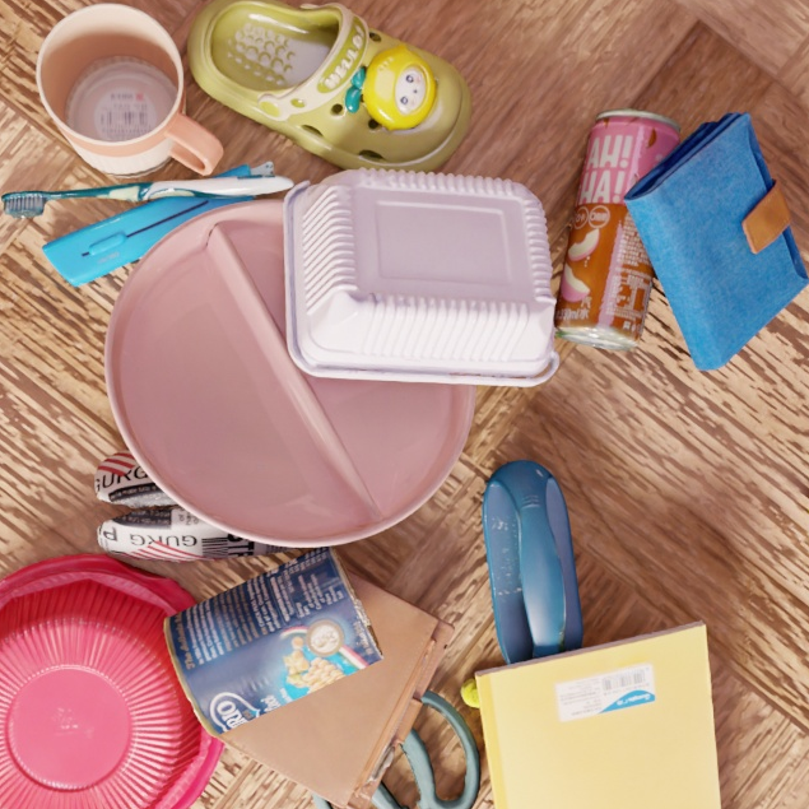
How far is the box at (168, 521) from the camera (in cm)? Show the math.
Edge pixels: (115, 453), (279, 552)
Physical span across the line of sight ~ 12.1 cm
Span in pixels = sqrt((279 - 115)**2 + (552 - 453)**2) = 192 px
Focal length ~ 1170 px
Depth = focal length * physical span / span in pixels = 1170 * 12.1 / 192 = 73.7 cm
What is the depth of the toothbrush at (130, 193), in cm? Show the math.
Edge pixels: (3, 206), (296, 184)
Physical span across the line of sight ~ 18.8 cm
Span in pixels = sqrt((296 - 3)**2 + (206 - 184)**2) = 294 px
Depth = focal length * physical span / span in pixels = 1170 * 18.8 / 294 = 74.8 cm
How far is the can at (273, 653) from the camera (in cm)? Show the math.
Edge pixels: (179, 683), (359, 600)
Physical span across the line of sight ~ 11.7 cm
Span in pixels = sqrt((359 - 179)**2 + (683 - 600)**2) = 198 px
Depth = focal length * physical span / span in pixels = 1170 * 11.7 / 198 = 69.1 cm
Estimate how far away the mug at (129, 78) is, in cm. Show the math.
Edge pixels: (53, 27), (213, 171)
Physical span across the line of sight ~ 13.2 cm
Span in pixels = sqrt((213 - 53)**2 + (171 - 27)**2) = 215 px
Depth = focal length * physical span / span in pixels = 1170 * 13.2 / 215 = 71.8 cm
